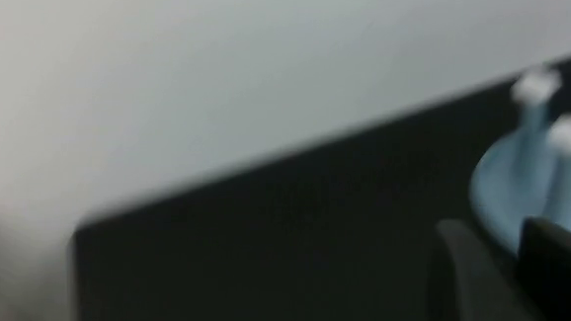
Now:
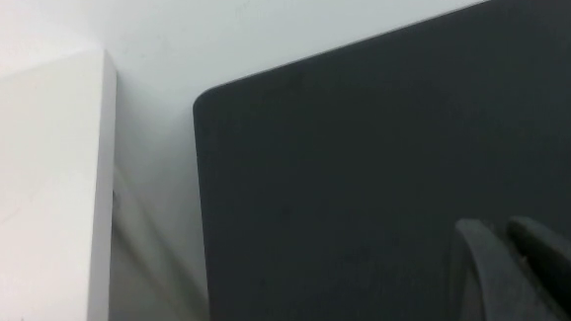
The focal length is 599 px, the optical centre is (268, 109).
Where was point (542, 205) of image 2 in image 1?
out of view
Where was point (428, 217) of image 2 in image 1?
out of view
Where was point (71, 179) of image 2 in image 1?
out of view
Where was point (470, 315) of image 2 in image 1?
on the gripper
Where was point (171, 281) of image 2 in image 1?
out of view
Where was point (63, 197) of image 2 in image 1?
out of view
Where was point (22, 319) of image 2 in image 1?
out of view
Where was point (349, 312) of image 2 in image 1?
out of view
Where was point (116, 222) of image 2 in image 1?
out of view
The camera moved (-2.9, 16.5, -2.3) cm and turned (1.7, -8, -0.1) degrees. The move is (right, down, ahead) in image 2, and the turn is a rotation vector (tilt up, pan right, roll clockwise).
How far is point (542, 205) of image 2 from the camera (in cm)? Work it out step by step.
Same point in image 1: out of view, so can't triangulate
Estimated depth ≈ 50.7 cm
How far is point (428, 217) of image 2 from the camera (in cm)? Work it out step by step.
Same point in image 1: out of view, so can't triangulate
Estimated depth ≈ 52.9 cm
